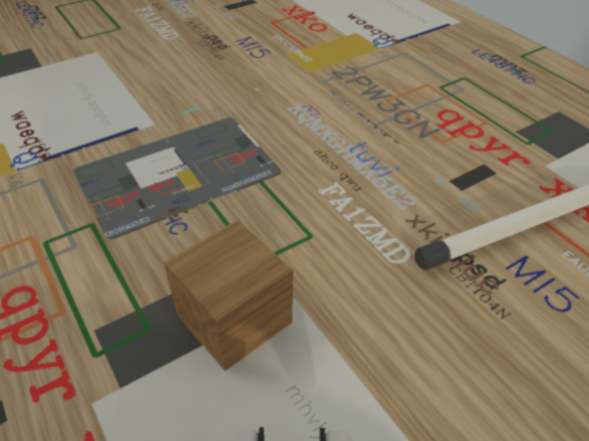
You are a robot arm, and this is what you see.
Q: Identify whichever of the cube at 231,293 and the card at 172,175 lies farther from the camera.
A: The card.
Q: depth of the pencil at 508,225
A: Approx. 221 mm.
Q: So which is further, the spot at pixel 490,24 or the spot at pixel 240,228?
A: The spot at pixel 490,24.
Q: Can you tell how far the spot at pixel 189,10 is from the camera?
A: Approx. 379 mm.
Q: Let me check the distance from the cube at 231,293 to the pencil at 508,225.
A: Approx. 122 mm.
